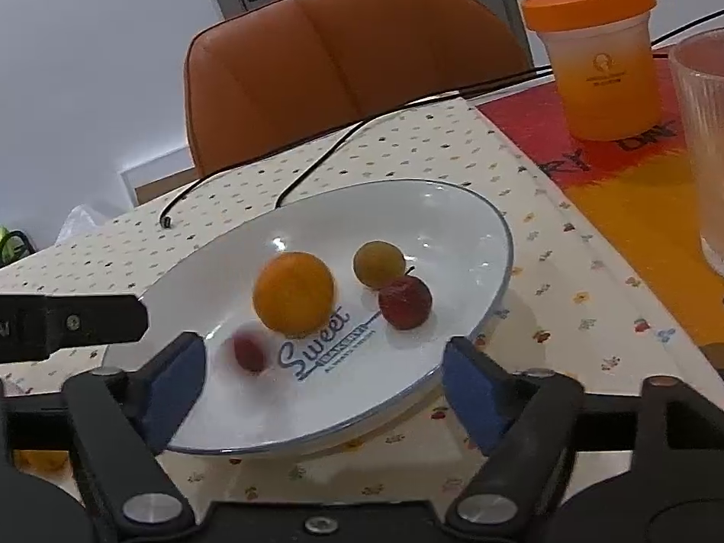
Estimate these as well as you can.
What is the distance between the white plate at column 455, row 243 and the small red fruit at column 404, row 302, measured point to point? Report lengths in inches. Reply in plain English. The segment joining the white plate at column 455, row 243 and the small red fruit at column 404, row 302 has a length of 1.8 in.
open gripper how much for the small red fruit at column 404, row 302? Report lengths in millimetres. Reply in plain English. A grasp on the small red fruit at column 404, row 302 requires a jaw opening of about 25 mm.
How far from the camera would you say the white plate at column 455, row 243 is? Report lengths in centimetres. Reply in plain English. The white plate at column 455, row 243 lies at roughly 28.1 cm from the camera.
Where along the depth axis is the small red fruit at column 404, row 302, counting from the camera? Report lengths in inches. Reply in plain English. From the lens, the small red fruit at column 404, row 302 is about 10.1 in away.
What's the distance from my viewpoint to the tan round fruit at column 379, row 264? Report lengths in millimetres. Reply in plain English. From where the picture was taken, the tan round fruit at column 379, row 264 is about 290 mm away.
